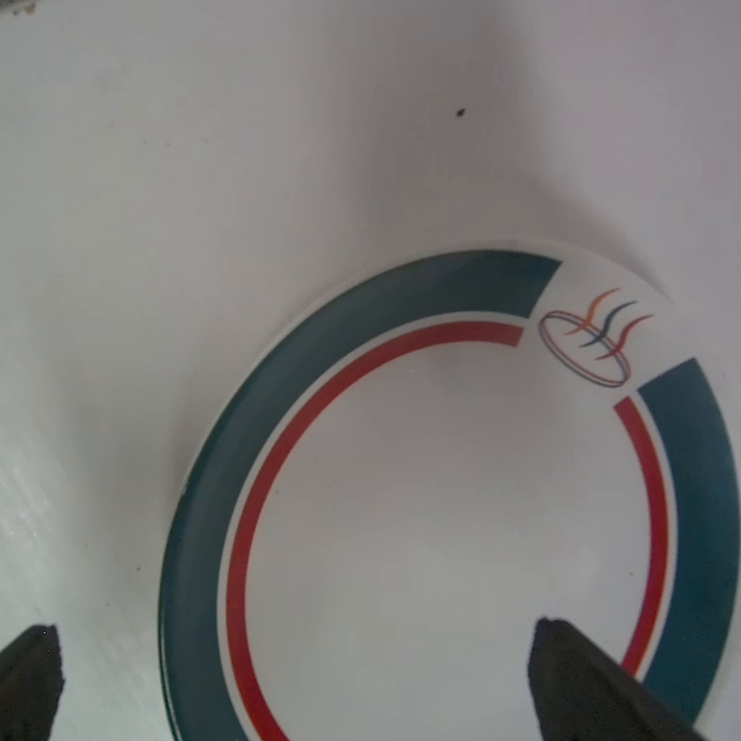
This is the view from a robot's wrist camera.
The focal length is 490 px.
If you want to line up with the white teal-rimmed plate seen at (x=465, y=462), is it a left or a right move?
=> right
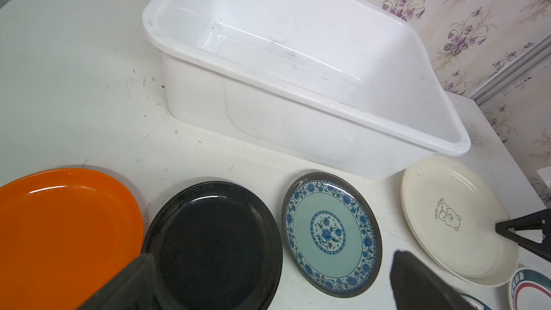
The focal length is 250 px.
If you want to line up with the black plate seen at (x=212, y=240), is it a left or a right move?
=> left
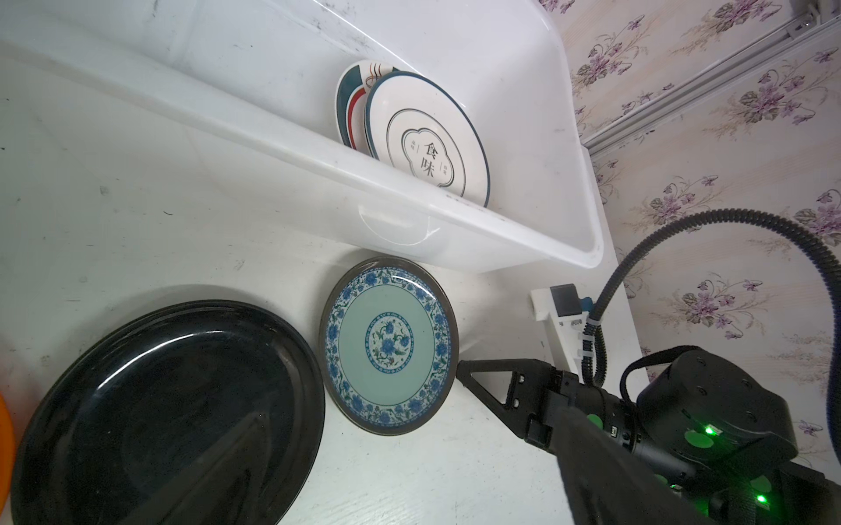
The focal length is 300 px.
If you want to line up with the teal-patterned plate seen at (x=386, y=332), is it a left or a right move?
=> left
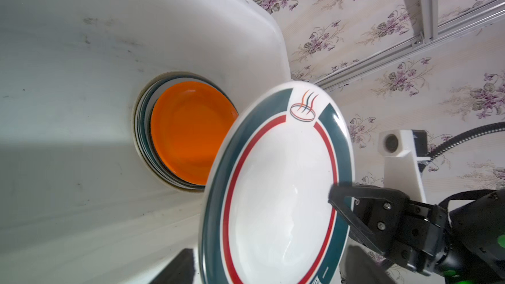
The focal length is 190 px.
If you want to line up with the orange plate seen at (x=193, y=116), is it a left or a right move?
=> left
